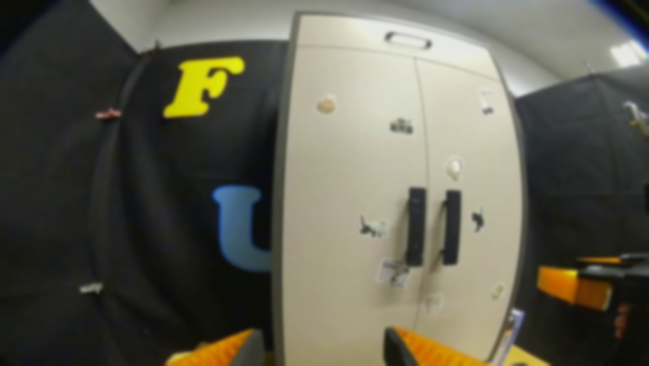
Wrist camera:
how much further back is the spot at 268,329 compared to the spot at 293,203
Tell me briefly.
31.2 cm behind.
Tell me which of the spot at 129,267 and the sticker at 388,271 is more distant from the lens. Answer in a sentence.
The spot at 129,267 is the more distant one.
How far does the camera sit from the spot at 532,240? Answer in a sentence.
The camera is 89.1 cm from the spot at 532,240.
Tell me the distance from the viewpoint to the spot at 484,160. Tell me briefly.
About 44.9 cm from the camera.
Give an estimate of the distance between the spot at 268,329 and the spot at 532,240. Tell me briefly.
Approximately 127.1 cm.
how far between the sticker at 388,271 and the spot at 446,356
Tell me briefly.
~33.4 cm
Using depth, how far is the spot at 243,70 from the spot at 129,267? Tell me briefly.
About 95.0 cm.
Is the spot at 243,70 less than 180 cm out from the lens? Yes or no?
yes
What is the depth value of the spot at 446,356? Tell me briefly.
8.6 cm or so.
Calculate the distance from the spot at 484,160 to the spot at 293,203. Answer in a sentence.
That's roughly 39.9 cm.
